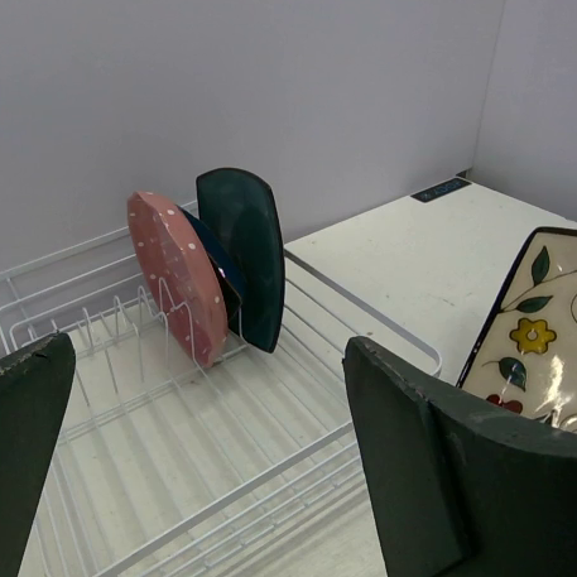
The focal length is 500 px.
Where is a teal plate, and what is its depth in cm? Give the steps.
Pixel: (235, 198)
Opposite edges: (226, 169), (274, 346)
Apparent span = √((274 − 226)² + (346 − 169)²) = 183 px
Physical span ≈ 18.9 cm
Depth = focal length × physical span ÷ apparent span = 500 × 18.9 ÷ 183 = 51.6 cm
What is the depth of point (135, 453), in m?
0.470
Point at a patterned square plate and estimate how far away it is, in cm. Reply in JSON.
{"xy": [554, 352], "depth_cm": 41.8}
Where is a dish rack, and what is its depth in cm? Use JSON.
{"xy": [184, 462], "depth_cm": 45.7}
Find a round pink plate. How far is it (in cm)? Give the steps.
Pixel: (176, 267)
Opposite edges: (144, 191), (214, 359)
Apparent span = √((214 − 144)² + (359 − 191)²) = 182 px
Physical span ≈ 17.6 cm
Depth = focal length × physical span ÷ apparent span = 500 × 17.6 ÷ 182 = 48.4 cm
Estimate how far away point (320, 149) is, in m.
0.695
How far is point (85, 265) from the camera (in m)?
0.615
